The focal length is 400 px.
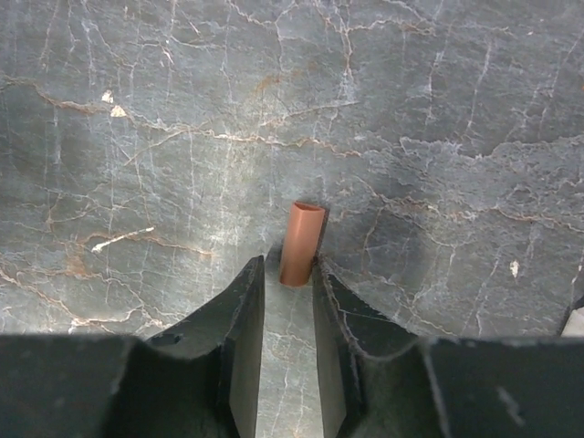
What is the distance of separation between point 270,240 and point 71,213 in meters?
0.09

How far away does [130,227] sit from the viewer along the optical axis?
16.8cm

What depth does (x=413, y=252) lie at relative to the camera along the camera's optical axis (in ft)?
0.47

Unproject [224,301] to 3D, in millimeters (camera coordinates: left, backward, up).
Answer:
(17, -98, -20)

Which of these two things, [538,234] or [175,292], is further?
[175,292]

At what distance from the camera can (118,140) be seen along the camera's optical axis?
16.2 centimetres

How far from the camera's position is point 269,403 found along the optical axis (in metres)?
0.17

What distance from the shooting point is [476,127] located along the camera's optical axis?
0.433 feet

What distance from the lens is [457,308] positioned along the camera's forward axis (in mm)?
145

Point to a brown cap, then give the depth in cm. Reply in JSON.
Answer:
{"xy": [303, 238], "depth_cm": 14.7}

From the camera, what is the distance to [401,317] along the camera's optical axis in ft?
0.49

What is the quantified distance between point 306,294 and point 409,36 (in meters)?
0.10

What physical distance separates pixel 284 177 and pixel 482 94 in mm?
73

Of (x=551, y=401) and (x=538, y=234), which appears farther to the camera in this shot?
(x=538, y=234)

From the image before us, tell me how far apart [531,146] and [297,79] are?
0.271ft

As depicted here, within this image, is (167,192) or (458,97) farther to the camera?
(167,192)

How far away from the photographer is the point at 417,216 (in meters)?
0.14

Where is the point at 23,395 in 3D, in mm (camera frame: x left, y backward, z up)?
(22, -32, -14)
